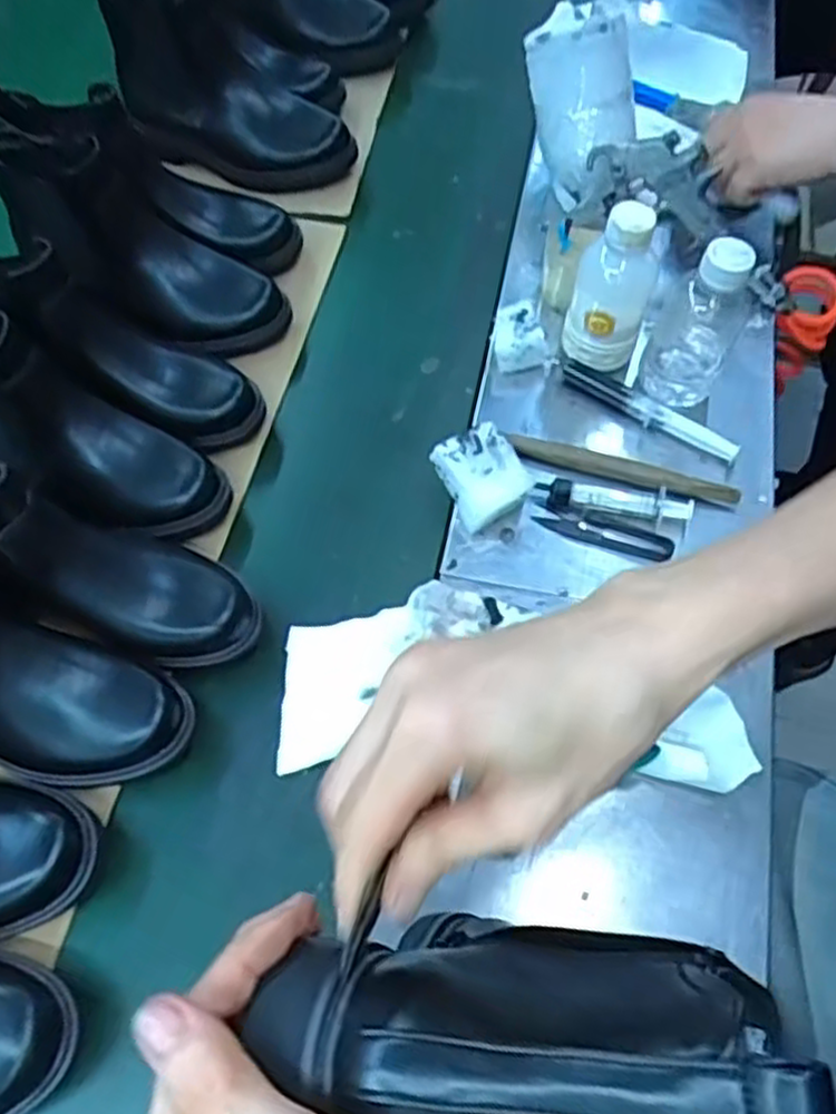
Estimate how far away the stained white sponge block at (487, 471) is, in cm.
60.1
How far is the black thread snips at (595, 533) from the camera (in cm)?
59.6
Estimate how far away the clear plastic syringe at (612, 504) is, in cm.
60.0
